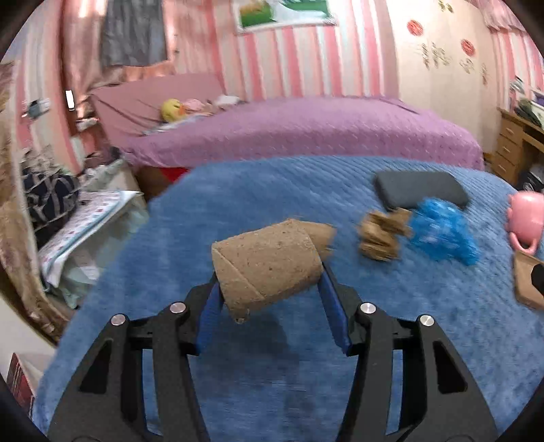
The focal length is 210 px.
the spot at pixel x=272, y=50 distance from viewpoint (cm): 211.1
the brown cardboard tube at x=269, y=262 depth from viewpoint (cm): 10.8
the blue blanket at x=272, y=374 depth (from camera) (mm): 115
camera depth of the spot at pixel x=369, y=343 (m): 0.055
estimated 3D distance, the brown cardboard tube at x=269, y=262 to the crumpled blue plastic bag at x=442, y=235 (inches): 6.7
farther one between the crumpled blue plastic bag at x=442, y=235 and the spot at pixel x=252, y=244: crumpled blue plastic bag at x=442, y=235
